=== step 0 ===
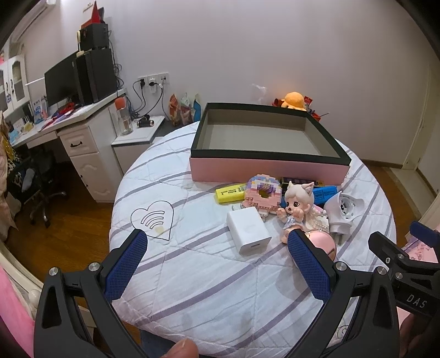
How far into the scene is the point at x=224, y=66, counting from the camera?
I'd estimate 995 mm.
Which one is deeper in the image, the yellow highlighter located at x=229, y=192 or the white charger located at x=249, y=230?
Farther: the yellow highlighter
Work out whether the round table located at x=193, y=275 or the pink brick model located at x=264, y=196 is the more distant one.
The pink brick model is the farther one.
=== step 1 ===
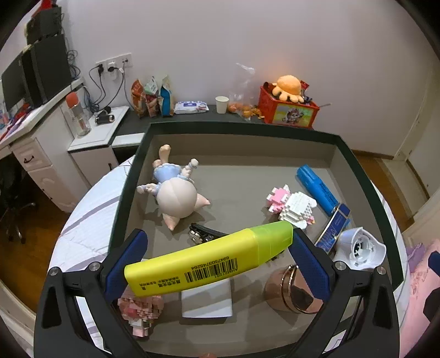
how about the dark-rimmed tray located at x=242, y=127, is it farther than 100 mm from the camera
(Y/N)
Y
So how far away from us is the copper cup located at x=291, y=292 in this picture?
Roughly 88 mm from the viewpoint.
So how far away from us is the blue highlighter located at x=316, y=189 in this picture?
Estimated at 194 mm.
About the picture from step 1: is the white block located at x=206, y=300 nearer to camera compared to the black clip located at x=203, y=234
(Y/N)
Y
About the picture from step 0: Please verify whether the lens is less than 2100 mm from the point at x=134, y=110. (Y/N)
Y
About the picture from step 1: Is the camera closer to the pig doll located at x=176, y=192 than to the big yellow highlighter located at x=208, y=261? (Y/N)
N
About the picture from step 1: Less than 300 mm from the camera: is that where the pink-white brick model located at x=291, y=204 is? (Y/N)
Y
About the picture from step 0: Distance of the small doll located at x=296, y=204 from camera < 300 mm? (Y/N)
Y
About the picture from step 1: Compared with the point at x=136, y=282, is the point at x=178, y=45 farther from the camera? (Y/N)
Y
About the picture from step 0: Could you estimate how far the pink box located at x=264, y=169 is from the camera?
Depth: 257 mm.
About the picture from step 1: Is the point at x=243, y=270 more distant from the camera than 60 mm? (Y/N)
Y
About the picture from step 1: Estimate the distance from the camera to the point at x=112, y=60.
Somewhere near 662 mm.
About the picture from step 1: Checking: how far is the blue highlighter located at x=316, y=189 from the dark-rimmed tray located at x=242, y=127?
It's about 125 mm.
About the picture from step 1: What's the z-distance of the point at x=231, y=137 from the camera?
213 mm, roughly.
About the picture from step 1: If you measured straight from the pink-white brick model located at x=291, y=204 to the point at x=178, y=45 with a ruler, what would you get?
Just about 966 mm.
